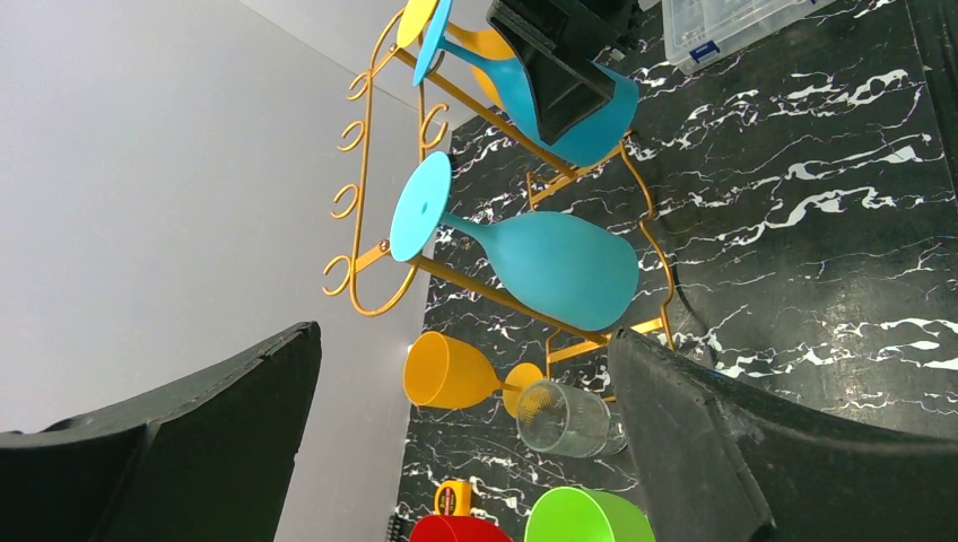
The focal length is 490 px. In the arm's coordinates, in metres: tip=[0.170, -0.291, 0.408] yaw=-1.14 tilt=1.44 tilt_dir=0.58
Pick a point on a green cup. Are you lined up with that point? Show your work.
Green cup: pixel (576, 514)
Spot straight below the gripper: (830, 458)
Gap right in the picture ~ -0.158 m
Gap up in the picture ~ -0.037 m
Picture right, in the arm's axes = (cos(yaw), sin(yaw)) = (cos(-1.14), sin(-1.14)) = (0.418, -0.909)
Picture up, in the arm's axes = (-sin(yaw), cos(yaw)) = (0.909, 0.418)
Move = gap right * picture right + gap up * picture up = -0.158 * (0.418, -0.909) + (-0.037) * (0.909, 0.418) = (-0.100, 0.128) m
Goal = tip + move = (0.170, -0.291) + (-0.100, 0.128) = (0.070, -0.163) m
Length of the move = sqrt((-0.100)**2 + 0.128**2) = 0.162 m
Lined up (within 0.02 m)? 0.162 >= 0.02, so no
